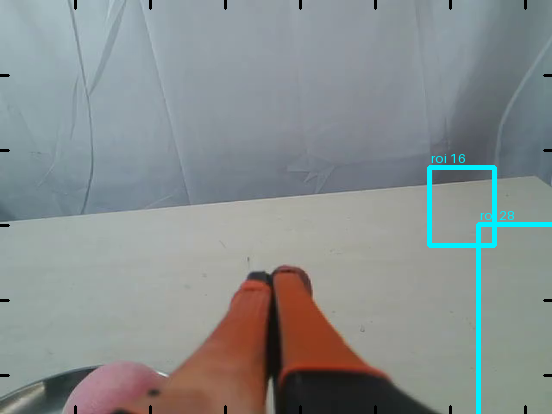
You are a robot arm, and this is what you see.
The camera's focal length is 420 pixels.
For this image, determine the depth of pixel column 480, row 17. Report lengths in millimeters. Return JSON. {"result_mm": 734}
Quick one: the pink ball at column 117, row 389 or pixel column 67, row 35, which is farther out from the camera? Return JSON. {"result": "pixel column 67, row 35"}
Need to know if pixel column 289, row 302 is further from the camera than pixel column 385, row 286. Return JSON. {"result": false}
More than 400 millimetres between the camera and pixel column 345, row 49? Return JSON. {"result": true}
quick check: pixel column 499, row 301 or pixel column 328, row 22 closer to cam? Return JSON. {"result": "pixel column 499, row 301"}
